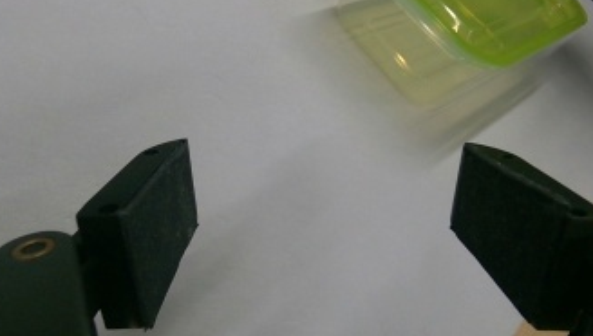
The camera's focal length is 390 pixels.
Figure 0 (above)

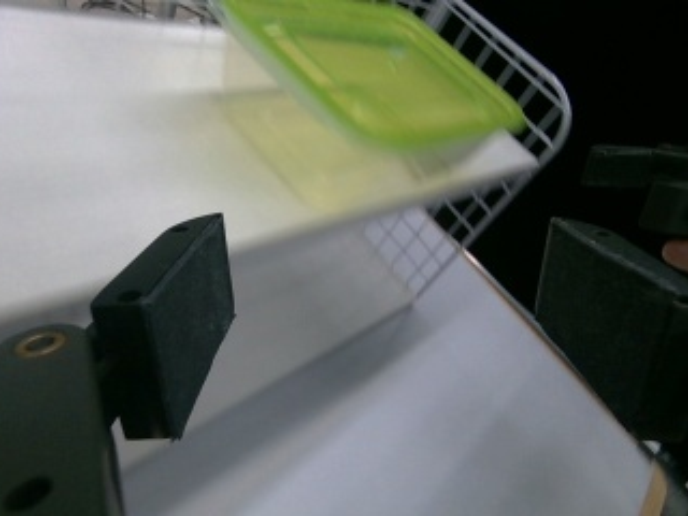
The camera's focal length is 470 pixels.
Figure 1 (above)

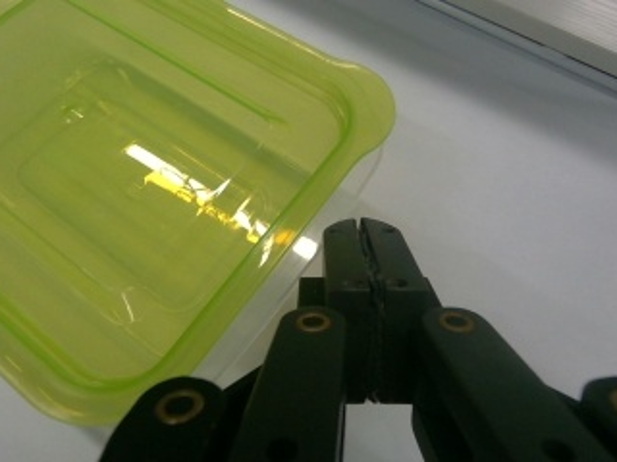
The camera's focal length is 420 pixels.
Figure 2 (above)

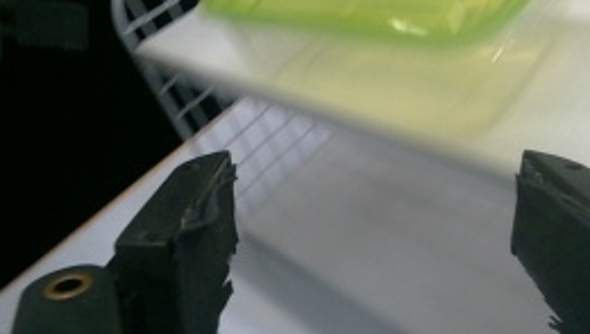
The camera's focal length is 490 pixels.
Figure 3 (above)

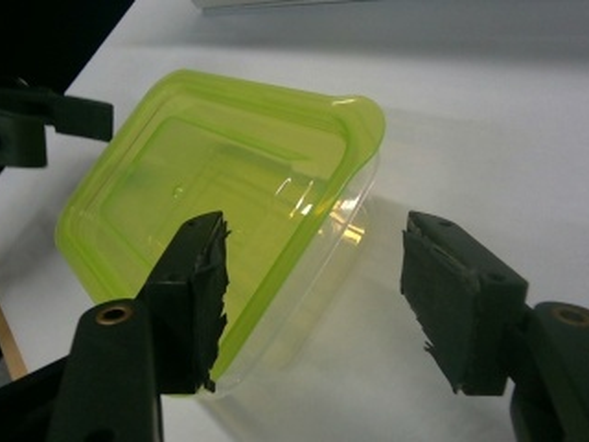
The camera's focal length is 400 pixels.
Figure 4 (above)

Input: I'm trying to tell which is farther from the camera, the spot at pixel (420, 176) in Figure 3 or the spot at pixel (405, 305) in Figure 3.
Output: spot at pixel (420, 176) in Figure 3
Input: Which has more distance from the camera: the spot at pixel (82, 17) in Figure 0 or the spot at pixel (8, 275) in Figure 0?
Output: spot at pixel (82, 17) in Figure 0
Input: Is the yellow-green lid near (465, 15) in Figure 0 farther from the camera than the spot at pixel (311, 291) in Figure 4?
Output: Yes
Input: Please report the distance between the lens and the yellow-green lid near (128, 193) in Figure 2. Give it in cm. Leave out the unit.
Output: 16.4
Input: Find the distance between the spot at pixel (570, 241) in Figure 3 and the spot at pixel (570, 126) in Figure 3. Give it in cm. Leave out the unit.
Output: 13.6
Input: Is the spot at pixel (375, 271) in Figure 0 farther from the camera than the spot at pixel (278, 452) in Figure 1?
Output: No
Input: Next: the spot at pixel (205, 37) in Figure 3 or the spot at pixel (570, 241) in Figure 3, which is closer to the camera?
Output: spot at pixel (570, 241) in Figure 3
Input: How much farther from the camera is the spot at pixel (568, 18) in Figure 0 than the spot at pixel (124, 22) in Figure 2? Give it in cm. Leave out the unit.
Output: 4.8
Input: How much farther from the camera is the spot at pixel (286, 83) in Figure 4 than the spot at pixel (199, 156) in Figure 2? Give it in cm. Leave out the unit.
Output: 7.5
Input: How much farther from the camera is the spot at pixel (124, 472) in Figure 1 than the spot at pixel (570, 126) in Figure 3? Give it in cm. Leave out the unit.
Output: 9.2
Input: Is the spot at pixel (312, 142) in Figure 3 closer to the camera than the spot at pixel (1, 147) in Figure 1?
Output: No
